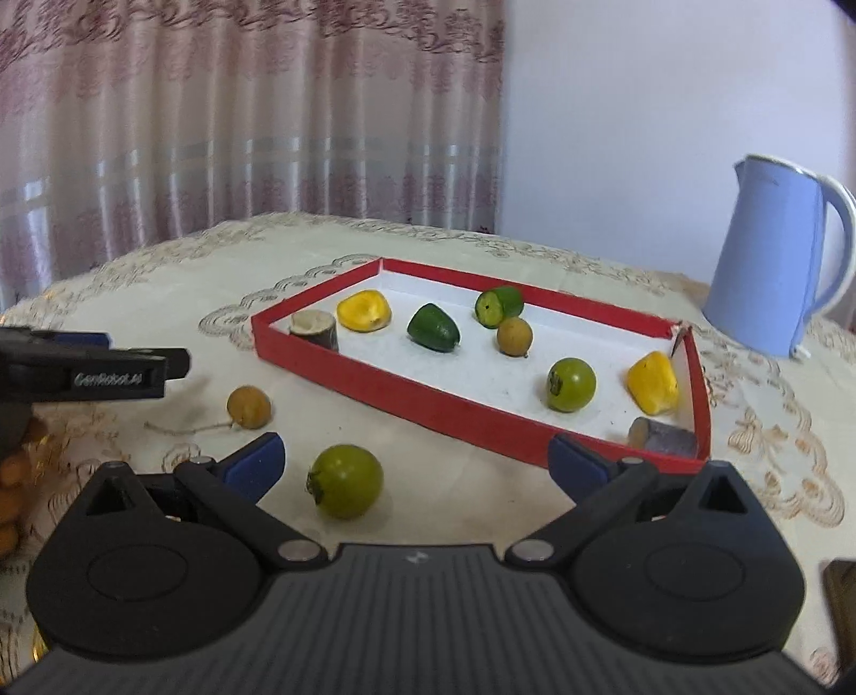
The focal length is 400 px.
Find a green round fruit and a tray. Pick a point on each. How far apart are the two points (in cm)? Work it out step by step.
Green round fruit: at (346, 476), depth ≈ 16.4 cm
Tray: at (411, 387), depth ≈ 22.2 cm
Gap across the image ≈ 4.3 cm
Depth gap = 22.2 - 16.4 = 5.8 cm
Straight-line distance = √(gap across the image² + depth gap²) = √(4.3² + 5.8²) = 7.2 cm
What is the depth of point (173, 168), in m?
0.758
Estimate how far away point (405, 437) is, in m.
0.228
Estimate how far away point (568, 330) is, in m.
0.350
